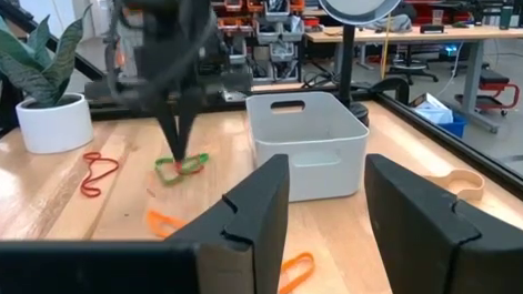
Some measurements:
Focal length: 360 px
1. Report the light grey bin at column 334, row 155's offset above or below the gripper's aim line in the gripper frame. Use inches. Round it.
down 6
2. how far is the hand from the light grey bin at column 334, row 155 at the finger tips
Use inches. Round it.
12
